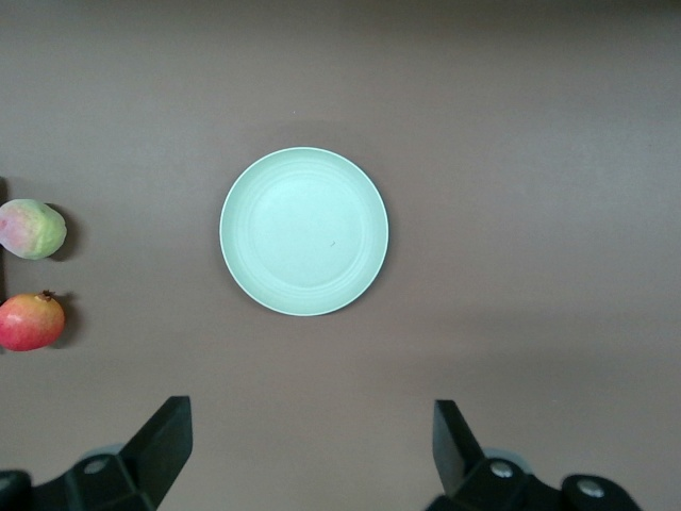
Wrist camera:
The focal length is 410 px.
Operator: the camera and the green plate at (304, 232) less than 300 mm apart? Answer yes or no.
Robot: No
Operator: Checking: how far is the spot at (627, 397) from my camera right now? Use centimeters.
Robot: Roughly 58 cm.
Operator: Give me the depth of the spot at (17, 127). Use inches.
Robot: Around 22 in.
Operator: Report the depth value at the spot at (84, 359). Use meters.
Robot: Around 0.58 m.
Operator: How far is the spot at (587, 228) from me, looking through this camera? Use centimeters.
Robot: It's roughly 57 cm from the lens.
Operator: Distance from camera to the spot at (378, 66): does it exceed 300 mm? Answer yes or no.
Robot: Yes
